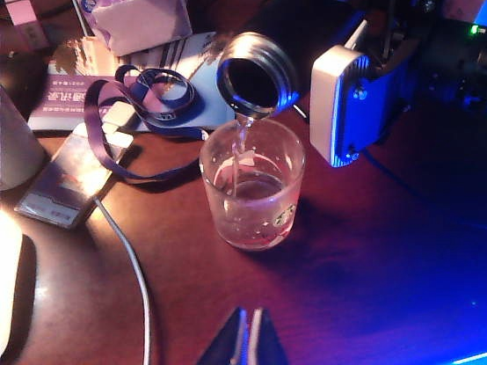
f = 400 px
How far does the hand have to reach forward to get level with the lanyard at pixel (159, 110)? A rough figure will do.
approximately 32 centimetres

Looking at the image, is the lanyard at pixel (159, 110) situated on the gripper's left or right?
left

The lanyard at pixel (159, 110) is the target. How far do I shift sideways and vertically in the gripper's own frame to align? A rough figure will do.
13 centimetres to the left, then 8 centimetres down

